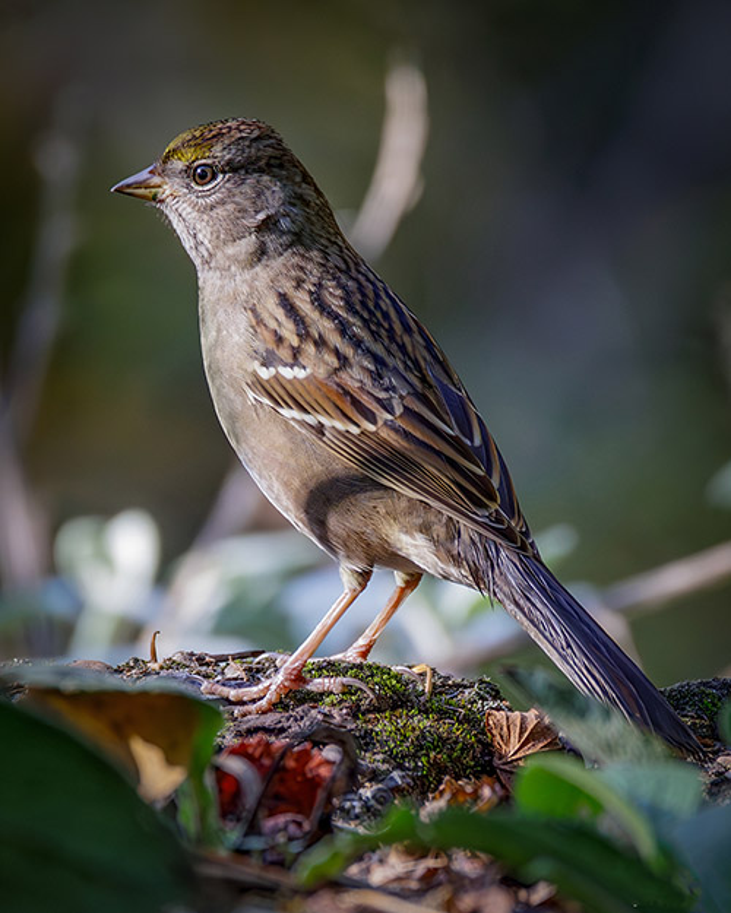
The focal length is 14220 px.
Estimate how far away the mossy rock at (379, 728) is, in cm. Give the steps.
Endpoints: (115, 672), (487, 729)
Real size ≈ 7.7 cm
Size in the image = √((487 - 115)² + (729 - 672)²) = 376 px
Depth = focal length × real size / size in the image = 14220 × 7.7 / 376 = 291.2 cm
